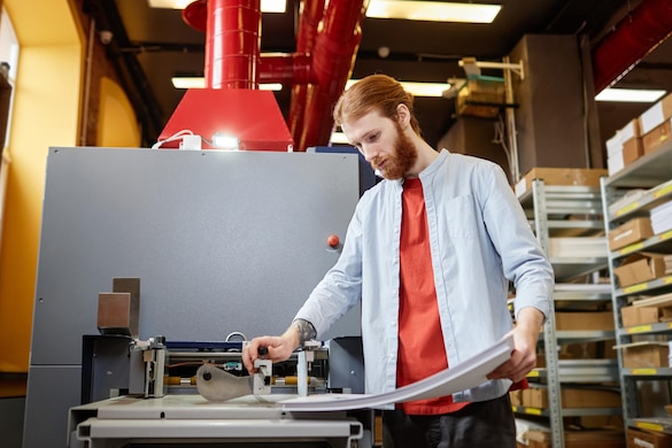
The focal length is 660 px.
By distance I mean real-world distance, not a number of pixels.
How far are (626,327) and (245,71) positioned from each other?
7.87 ft

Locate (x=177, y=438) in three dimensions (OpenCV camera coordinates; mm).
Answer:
(-246, 332, 1020)

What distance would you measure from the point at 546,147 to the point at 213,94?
391 centimetres

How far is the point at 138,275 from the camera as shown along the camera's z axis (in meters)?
1.75

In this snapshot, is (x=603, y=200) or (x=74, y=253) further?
(x=603, y=200)

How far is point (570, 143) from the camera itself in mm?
5512

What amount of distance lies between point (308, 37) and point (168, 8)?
165 cm

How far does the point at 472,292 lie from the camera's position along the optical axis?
129cm

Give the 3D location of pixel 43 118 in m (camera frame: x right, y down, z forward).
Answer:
(-2.22, -0.80, 4.96)

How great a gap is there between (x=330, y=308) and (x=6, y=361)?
12.6 ft

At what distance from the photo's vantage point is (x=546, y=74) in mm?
5704

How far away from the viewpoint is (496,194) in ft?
4.40

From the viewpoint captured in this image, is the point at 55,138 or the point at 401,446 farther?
the point at 55,138

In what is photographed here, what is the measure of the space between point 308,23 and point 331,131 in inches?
44.6

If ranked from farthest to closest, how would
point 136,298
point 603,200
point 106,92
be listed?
point 106,92 → point 603,200 → point 136,298

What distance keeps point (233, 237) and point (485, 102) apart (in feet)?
14.6

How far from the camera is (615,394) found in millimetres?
3764

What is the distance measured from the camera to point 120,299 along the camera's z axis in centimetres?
135

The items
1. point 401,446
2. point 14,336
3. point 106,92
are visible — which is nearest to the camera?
point 401,446

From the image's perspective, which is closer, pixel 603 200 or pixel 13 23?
pixel 603 200

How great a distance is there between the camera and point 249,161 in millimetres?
1851

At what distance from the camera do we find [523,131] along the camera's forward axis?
5790 mm

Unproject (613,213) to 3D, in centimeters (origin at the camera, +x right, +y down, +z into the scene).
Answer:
(157, -6, 373)
